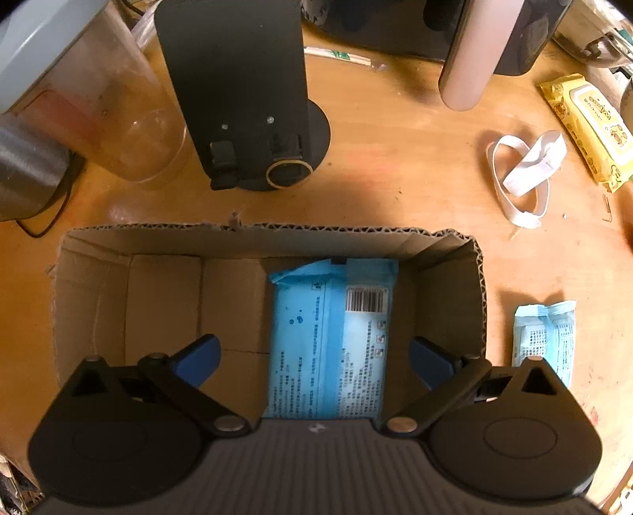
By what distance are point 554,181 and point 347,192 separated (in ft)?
0.67

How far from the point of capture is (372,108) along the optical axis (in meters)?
0.21

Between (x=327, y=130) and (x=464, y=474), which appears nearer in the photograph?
(x=464, y=474)

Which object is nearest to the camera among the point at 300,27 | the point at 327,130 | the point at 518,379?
the point at 518,379

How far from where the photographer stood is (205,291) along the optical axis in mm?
192

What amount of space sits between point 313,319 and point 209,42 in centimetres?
15.7

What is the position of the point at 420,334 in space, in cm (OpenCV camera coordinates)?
(6.7, 4.2, 17.7)

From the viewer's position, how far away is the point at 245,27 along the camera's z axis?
93 millimetres

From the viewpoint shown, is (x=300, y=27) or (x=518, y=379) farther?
(x=300, y=27)

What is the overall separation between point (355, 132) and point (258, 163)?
0.296 ft

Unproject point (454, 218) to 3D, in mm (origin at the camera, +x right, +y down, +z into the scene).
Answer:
(102, -36, 198)

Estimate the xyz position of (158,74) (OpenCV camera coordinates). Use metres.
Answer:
(-0.154, -0.189, 0.210)

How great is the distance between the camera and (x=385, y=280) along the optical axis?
173mm

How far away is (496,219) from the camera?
19.7 centimetres

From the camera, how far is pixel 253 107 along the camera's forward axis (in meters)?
0.13

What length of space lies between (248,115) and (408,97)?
15.2cm

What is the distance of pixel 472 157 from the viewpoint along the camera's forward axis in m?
0.20

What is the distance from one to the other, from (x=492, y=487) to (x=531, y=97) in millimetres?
347

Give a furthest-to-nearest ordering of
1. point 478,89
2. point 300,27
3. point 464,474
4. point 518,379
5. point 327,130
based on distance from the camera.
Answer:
point 327,130
point 478,89
point 300,27
point 518,379
point 464,474

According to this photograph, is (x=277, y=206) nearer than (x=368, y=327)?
No

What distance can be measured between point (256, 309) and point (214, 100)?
129 mm

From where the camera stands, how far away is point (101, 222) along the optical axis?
20.5cm

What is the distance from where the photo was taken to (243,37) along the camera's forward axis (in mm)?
97
